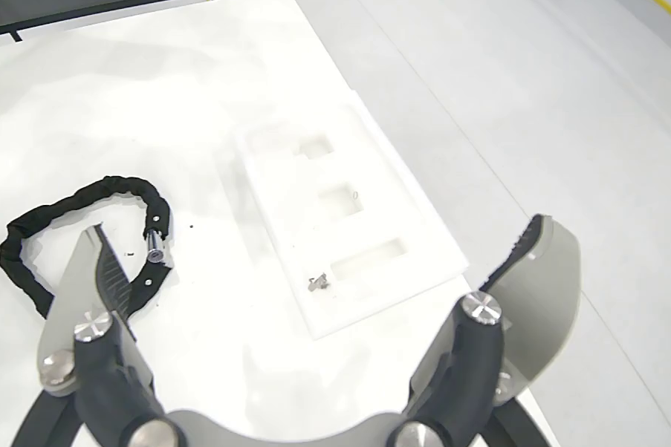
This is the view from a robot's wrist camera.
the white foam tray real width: 20.4 centimeters
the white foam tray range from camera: 45.8 centimeters
